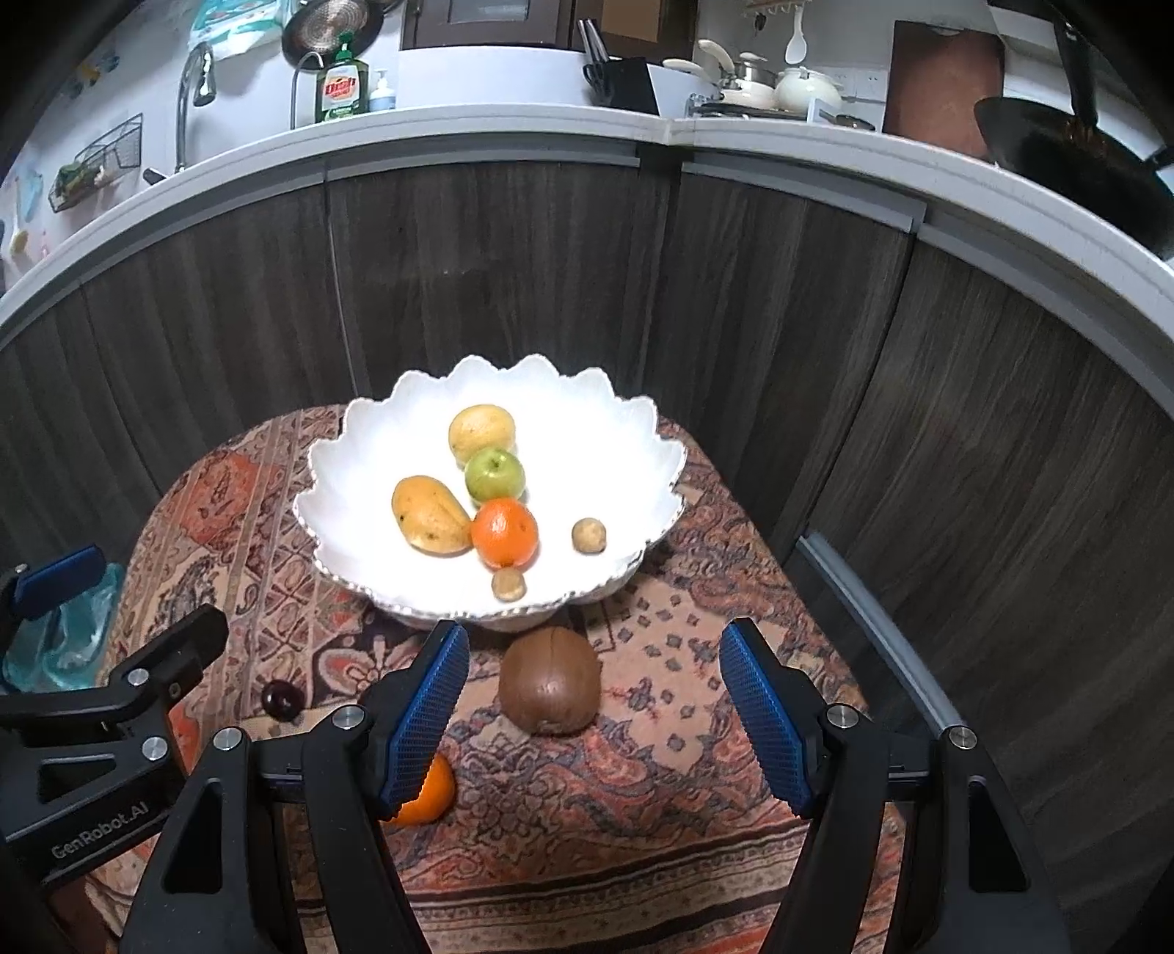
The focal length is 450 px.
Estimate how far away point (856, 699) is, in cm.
25.1
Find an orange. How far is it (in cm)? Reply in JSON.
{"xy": [503, 525], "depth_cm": 29.3}
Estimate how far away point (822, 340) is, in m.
0.362
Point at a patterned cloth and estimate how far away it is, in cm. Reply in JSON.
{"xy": [637, 833], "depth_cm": 19.3}
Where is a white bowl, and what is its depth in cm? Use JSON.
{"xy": [593, 455], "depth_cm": 39.0}
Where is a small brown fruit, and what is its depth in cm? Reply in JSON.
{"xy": [548, 687], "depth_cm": 21.3}
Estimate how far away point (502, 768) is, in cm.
21.6
